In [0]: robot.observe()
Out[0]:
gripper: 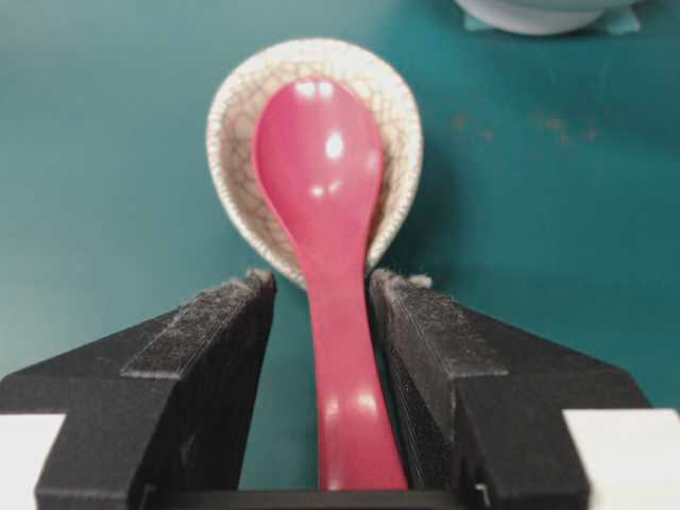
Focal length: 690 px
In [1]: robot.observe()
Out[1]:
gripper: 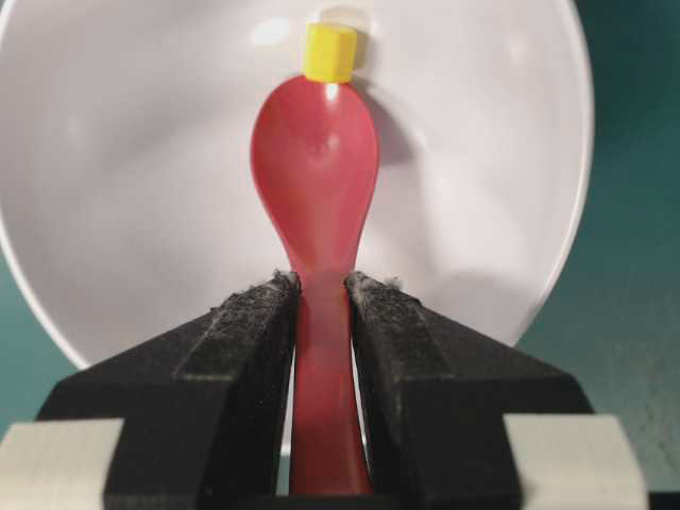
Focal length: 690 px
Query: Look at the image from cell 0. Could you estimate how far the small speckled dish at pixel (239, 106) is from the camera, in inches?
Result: 8.2
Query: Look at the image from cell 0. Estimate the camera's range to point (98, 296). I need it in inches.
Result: 7.9
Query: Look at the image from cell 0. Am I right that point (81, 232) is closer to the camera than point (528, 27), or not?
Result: yes
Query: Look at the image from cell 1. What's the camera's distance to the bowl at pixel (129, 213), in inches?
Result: 8.4
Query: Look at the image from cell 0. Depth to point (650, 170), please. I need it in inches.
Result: 8.7
